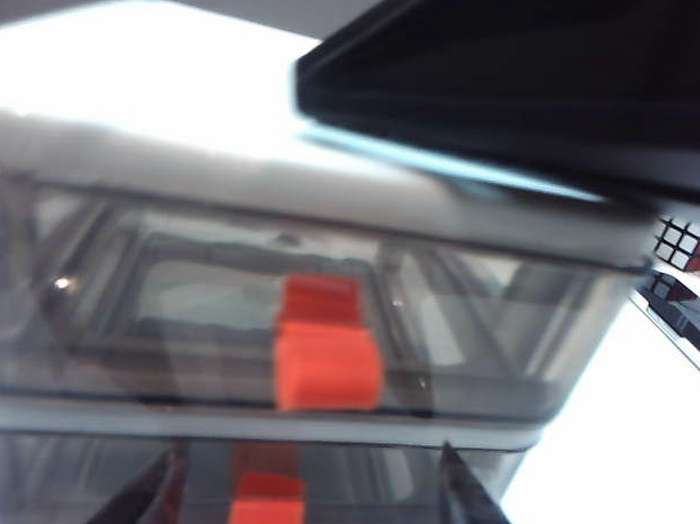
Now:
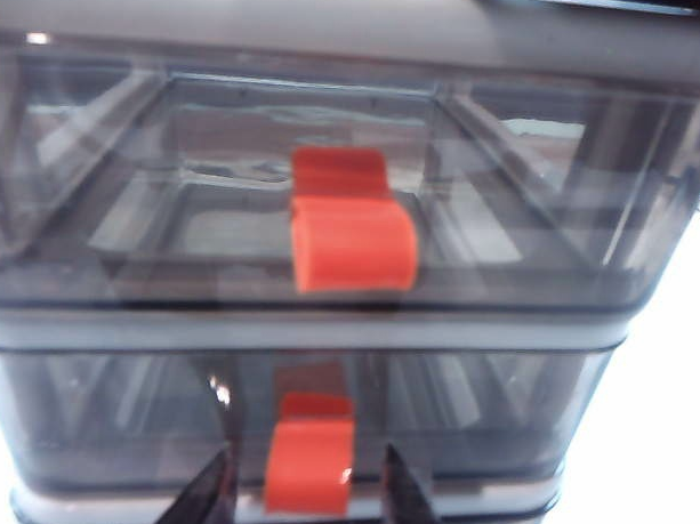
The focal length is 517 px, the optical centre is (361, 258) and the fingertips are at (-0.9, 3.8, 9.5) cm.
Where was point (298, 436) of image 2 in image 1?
[254, 514]
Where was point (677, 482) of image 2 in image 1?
out of view
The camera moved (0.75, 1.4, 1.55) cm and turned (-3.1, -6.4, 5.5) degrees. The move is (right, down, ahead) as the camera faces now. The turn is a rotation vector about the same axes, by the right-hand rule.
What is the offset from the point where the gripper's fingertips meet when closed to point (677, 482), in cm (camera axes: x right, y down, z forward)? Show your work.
Same point in image 1: out of view, so can't triangulate
Depth by eye ≈ 19.5 cm
Right of the camera = (x - centre x) × depth / focal length = (677 - 361) × 19.5 / 517 = 11.9 cm
Down from the camera = (y - centre y) × depth / focal length = (482 - 258) × 19.5 / 517 = 8.4 cm
From the fingertips = (right, down, depth) - fingertips = (11.9, 8.4, 19.5) - (-0.9, 3.8, 9.5) = (12.8, 4.6, 10.0) cm
Between the fingers? no
